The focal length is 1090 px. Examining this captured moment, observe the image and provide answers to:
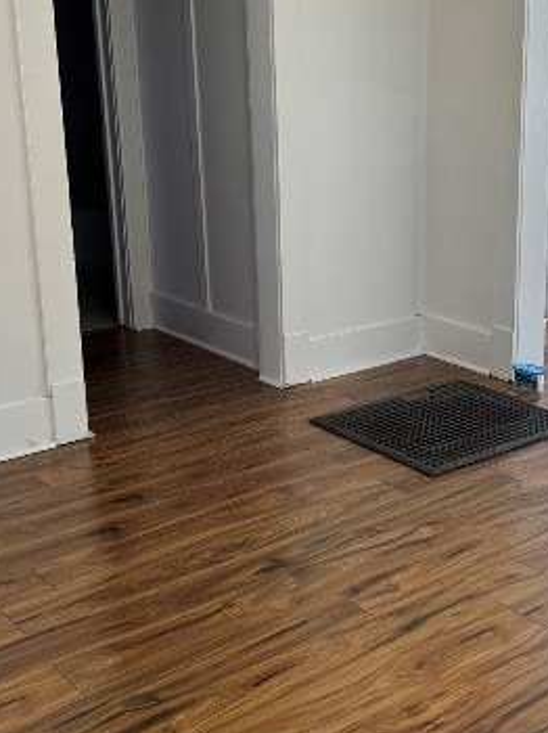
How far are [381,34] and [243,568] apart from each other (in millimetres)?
2400

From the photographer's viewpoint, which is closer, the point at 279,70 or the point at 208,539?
the point at 208,539

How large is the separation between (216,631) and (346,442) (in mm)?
1267

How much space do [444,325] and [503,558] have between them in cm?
184

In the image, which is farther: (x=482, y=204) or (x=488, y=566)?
(x=482, y=204)

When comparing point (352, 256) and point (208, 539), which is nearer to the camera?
point (208, 539)

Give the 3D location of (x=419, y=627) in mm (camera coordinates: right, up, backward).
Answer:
(380, -676, -2836)

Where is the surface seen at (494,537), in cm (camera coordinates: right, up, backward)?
(67, -52, -327)

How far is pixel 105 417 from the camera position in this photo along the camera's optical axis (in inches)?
171

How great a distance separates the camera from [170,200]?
523cm

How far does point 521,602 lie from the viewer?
9.56ft

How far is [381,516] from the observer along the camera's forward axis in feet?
11.3

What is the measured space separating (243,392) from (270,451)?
66 centimetres

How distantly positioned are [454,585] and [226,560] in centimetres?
67

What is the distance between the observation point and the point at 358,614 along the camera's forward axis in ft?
9.54

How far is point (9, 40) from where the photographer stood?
3.63 m

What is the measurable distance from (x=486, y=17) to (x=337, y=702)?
9.37ft

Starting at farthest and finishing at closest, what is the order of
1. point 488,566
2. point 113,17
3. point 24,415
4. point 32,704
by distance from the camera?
1. point 113,17
2. point 24,415
3. point 488,566
4. point 32,704

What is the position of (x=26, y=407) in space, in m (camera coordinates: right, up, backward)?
(-0.87, -0.14, -3.99)

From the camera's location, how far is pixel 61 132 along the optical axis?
377 centimetres

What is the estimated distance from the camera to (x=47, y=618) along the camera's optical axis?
2984 mm

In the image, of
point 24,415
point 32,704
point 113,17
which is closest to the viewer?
point 32,704

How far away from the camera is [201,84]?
4.77 metres
